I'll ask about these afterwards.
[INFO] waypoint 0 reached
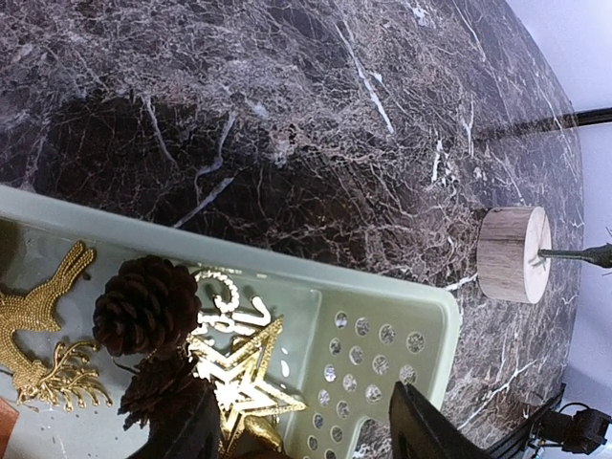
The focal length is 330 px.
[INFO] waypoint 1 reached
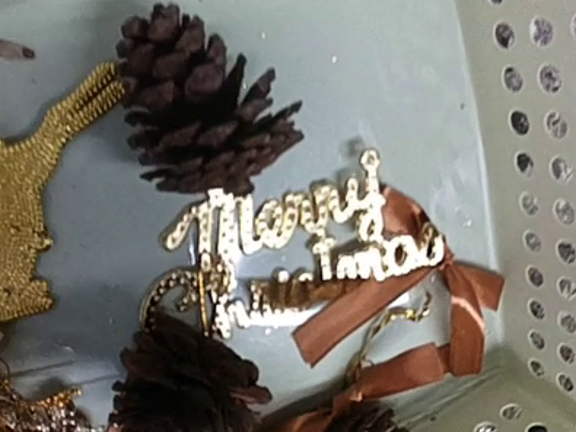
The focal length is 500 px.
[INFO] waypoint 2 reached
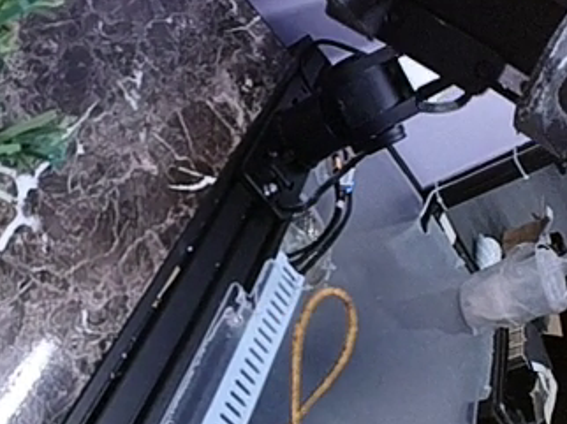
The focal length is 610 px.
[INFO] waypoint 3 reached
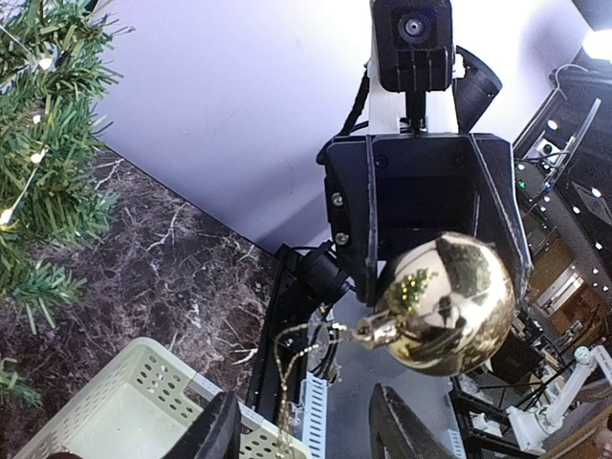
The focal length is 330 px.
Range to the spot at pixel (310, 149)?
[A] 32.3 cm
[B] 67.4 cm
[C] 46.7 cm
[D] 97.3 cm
B
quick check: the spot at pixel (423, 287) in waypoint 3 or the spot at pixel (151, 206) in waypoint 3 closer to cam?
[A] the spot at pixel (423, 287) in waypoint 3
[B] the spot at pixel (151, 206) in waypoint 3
A
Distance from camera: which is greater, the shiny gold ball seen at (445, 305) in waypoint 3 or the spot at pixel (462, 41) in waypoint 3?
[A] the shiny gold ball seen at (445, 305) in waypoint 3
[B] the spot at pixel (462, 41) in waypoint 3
B
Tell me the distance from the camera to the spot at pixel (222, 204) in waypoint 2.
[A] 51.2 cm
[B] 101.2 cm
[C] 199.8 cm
A
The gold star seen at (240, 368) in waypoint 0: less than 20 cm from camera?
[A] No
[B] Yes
B
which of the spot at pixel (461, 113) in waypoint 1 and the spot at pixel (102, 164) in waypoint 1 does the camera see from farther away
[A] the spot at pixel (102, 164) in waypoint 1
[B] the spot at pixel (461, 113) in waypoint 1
B
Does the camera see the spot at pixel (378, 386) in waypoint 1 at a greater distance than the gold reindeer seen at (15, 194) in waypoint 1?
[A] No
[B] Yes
B
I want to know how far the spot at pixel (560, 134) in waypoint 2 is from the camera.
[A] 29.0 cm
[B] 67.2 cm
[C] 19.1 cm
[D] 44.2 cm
C
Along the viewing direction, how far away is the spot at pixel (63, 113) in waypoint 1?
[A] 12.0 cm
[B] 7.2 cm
A
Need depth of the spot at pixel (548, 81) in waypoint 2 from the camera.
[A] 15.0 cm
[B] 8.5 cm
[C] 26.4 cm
A
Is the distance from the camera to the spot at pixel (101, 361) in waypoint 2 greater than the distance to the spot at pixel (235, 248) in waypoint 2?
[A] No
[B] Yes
A
